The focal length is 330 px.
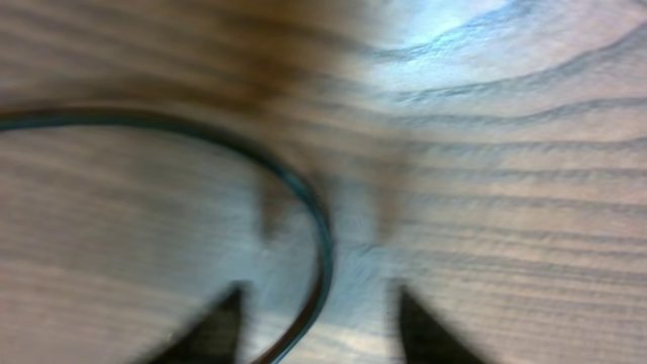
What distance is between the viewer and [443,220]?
0.105 meters

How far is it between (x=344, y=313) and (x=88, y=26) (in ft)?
0.388

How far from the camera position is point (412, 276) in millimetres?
115

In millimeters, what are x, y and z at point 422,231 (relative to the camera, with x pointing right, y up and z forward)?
(32, -16, 107)

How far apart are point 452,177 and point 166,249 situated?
0.314 feet

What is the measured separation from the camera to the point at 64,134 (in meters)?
0.093

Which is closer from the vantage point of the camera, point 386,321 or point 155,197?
point 155,197

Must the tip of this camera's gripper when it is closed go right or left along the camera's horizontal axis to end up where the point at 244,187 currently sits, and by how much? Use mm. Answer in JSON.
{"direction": "left", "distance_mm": 24}

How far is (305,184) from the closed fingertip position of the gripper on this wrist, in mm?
34

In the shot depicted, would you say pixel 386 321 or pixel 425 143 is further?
pixel 386 321

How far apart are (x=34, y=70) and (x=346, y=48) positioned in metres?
0.082

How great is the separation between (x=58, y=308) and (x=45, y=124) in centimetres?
7.6

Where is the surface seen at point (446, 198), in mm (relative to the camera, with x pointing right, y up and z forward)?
(37, -5, 101)

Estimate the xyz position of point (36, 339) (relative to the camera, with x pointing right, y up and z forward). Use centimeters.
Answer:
(-11.7, -6.4, 13.2)

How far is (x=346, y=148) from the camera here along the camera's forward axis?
0.309 ft

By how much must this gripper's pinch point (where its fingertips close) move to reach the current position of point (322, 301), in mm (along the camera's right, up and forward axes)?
(0, -10, 26)

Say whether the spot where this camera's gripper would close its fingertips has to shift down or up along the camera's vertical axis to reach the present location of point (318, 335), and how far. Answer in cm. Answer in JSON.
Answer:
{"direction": "down", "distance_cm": 2.7}

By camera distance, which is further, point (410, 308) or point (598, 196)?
point (598, 196)

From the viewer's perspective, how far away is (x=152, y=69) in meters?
0.085

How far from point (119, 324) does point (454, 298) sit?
12.9 cm

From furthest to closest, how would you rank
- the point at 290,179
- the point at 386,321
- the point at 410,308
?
1. the point at 386,321
2. the point at 290,179
3. the point at 410,308

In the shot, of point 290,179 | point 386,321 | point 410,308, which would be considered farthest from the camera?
point 386,321

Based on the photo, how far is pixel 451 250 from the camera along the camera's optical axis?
4.33 inches

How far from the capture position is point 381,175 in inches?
3.85

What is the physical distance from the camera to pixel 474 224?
10.5cm

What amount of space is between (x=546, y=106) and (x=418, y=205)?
4.4 centimetres

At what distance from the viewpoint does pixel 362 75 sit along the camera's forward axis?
8.5 centimetres
